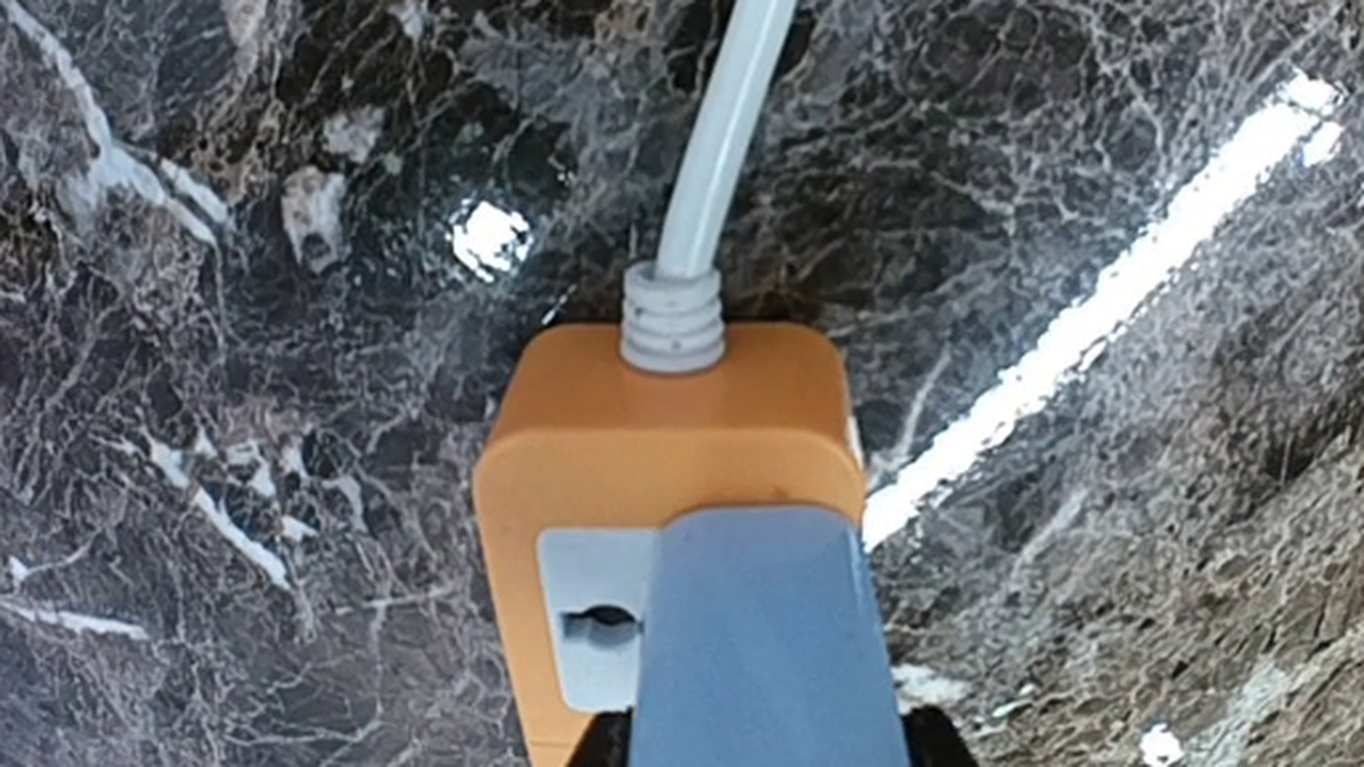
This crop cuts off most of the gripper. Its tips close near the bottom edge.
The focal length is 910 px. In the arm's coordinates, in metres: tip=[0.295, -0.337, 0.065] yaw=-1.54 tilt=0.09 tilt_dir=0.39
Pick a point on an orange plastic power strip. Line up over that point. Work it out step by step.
Orange plastic power strip: pixel (601, 441)
Spot straight below the gripper: (787, 501)
Gap right in the picture ~ -0.021 m
Gap up in the picture ~ 0.030 m
Picture right, in the arm's axes = (cos(yaw), sin(yaw)) = (cos(-1.54), sin(-1.54)) = (0.031, -1.000)
Picture up, in the arm's axes = (-sin(yaw), cos(yaw)) = (1.000, 0.031)
Move = gap right * picture right + gap up * picture up = -0.021 * (0.031, -1.000) + 0.030 * (1.000, 0.031) = (0.029, 0.022) m
New position = tip + move = (0.295, -0.337) + (0.029, 0.022) = (0.324, -0.315) m
Distance to move = sqrt(0.029**2 + 0.022**2) = 0.036 m
Already lined up (within 0.02 m)? 0.036 >= 0.02, so no
